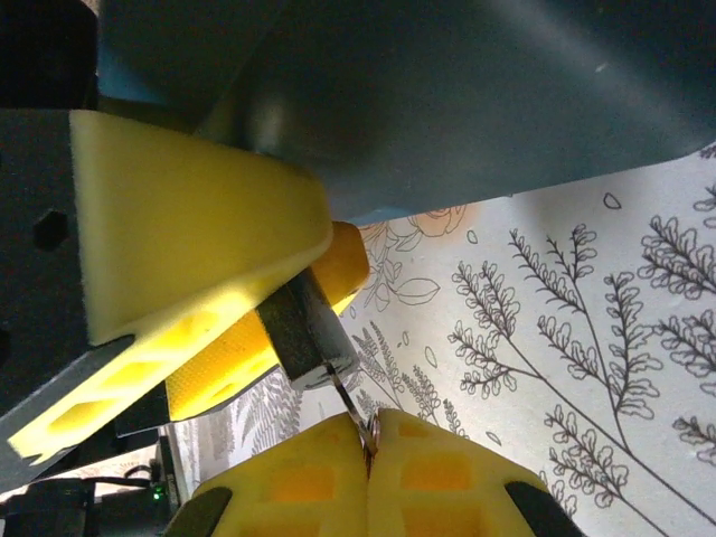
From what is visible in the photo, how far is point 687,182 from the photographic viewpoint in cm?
7.4

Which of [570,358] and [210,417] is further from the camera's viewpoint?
[210,417]

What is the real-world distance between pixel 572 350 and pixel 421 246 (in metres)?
0.057

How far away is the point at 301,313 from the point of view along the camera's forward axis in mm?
78

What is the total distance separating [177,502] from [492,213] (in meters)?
0.468

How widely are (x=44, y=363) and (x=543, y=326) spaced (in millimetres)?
92

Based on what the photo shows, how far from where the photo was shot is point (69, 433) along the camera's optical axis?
7.3cm

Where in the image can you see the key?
(345, 396)

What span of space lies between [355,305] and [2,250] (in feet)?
0.386

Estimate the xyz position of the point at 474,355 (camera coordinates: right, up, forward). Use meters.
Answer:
(0.029, -0.023, 0.113)

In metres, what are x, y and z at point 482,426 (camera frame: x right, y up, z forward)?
(0.030, -0.040, 0.109)

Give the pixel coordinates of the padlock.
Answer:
(304, 327)

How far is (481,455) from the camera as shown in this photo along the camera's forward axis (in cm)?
7.0

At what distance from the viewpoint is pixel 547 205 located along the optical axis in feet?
0.322

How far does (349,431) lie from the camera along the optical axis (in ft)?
0.263

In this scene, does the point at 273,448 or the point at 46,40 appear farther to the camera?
the point at 46,40

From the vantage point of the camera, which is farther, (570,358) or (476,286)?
(476,286)

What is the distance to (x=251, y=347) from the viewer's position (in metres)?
0.099

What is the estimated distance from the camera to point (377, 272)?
156 millimetres

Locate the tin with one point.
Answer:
(503,91)
